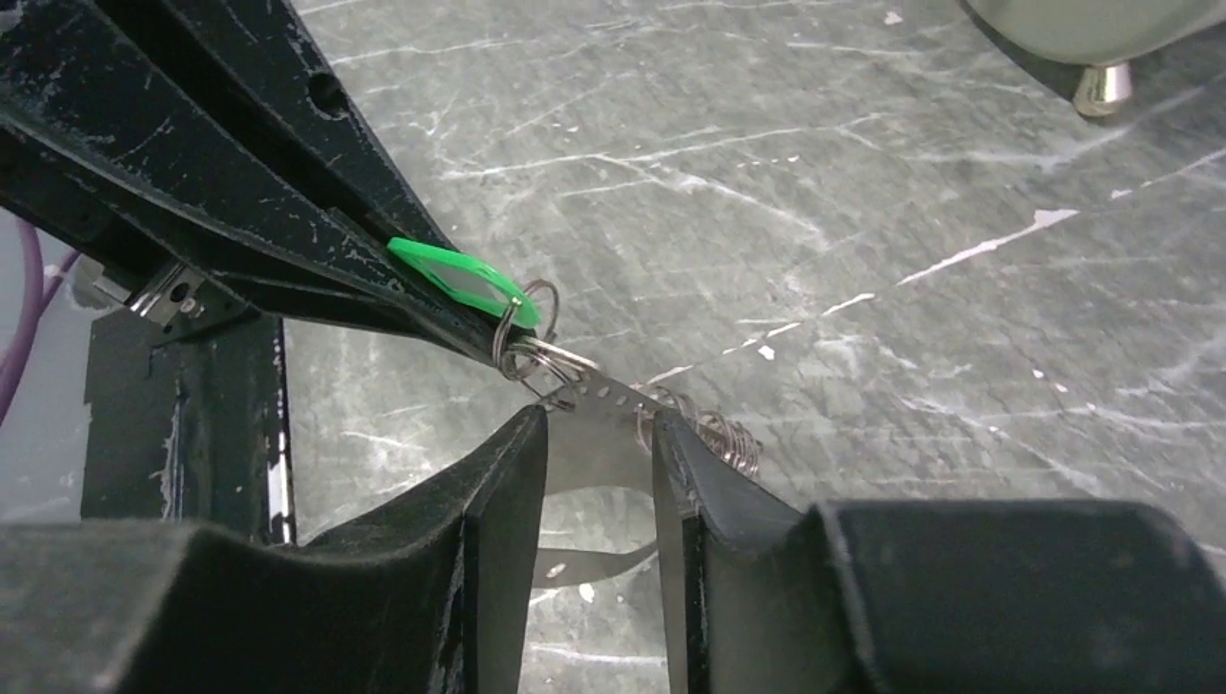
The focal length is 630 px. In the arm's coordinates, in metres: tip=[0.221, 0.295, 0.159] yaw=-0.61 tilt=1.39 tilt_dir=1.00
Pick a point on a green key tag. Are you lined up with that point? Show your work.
Green key tag: at (461, 275)
Going straight down, the gripper lands at: (674, 551)
Error right in the picture ≈ -0.028 m
Error up in the picture ≈ 0.027 m
Picture right, in the arm's axes = (cos(yaw), sin(yaw)) = (cos(-0.61), sin(-0.61)) = (0.820, -0.573)
Picture up, in the arm's axes = (-sin(yaw), cos(yaw)) = (0.573, 0.820)
Move = error right × picture right + error up × picture up = -0.028 × (0.820, -0.573) + 0.027 × (0.573, 0.820) = (-0.007, 0.038) m
Goal = tip + move = (0.221, 0.295) + (-0.007, 0.038) = (0.214, 0.333) m
Length of the move = √((-0.007)² + 0.038²) = 0.039 m
Lined up (within 0.02 m)? 0.039 ≥ 0.02, so no
